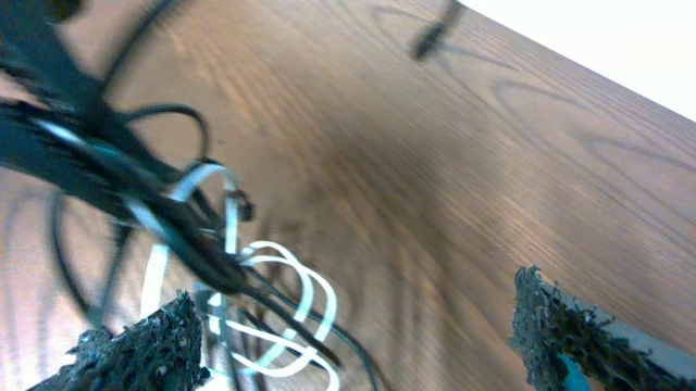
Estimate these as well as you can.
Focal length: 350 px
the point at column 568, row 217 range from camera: 315 millimeters.
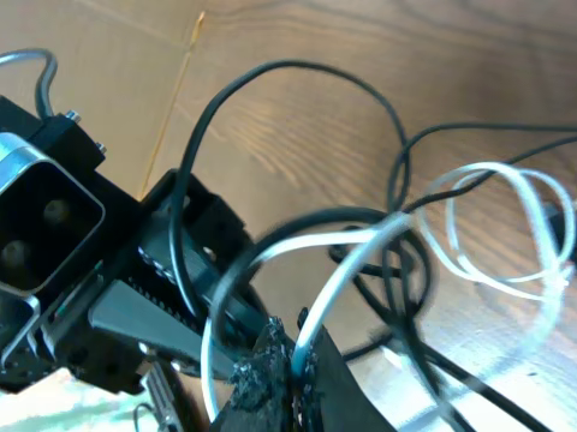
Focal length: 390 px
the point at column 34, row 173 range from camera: 122 millimeters.
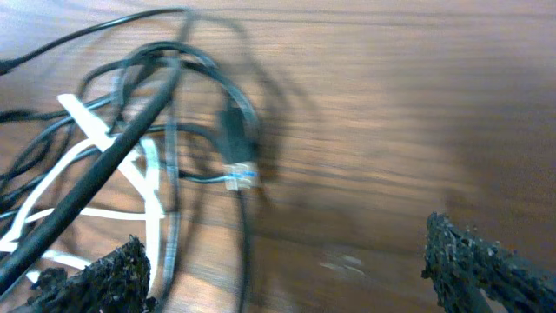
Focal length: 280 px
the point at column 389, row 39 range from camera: 177 millimeters.
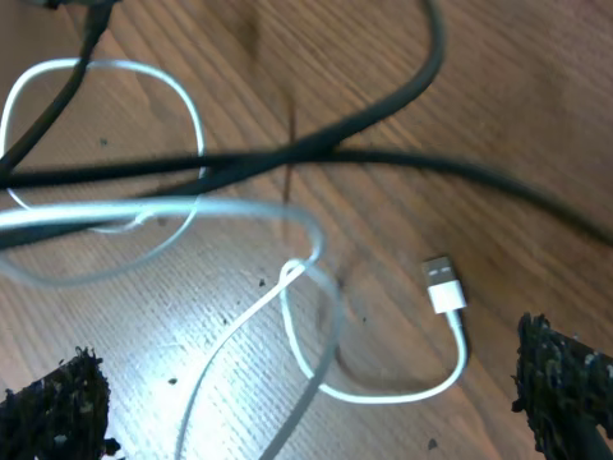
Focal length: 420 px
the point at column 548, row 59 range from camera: 209 millimeters.
